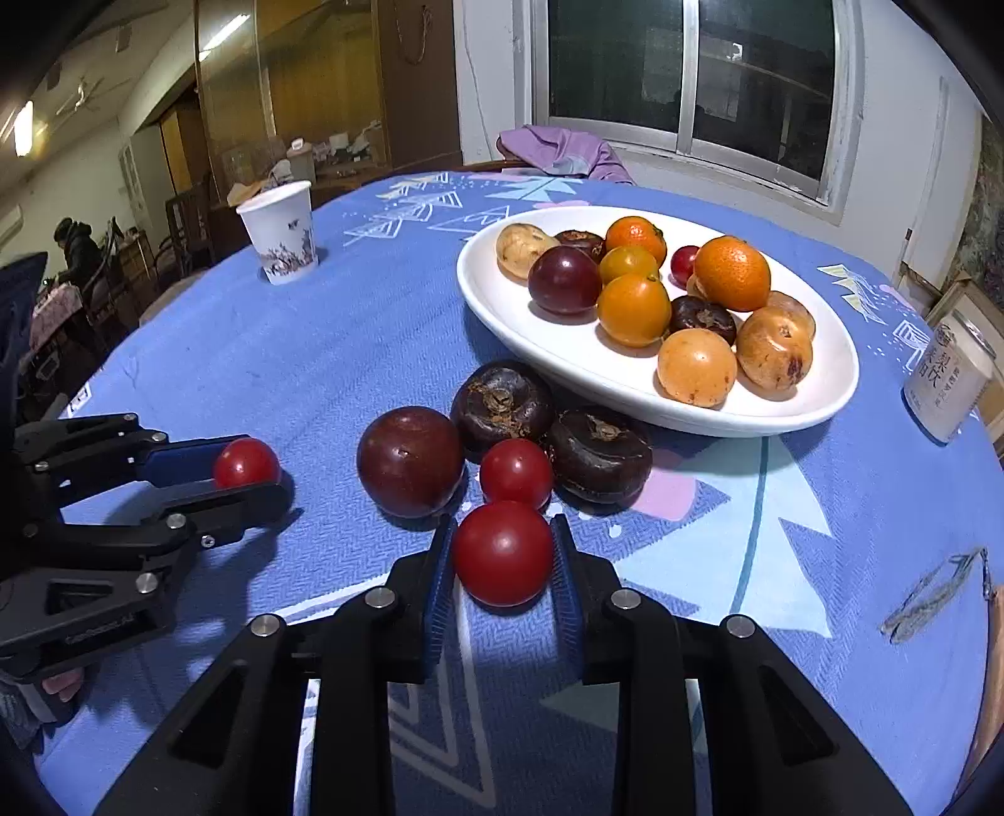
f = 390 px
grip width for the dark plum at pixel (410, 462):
3.7 centimetres
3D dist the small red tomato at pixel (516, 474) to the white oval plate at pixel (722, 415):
7.6 centimetres
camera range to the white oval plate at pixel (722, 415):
12.1 centimetres
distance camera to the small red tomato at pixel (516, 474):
12.8 centimetres
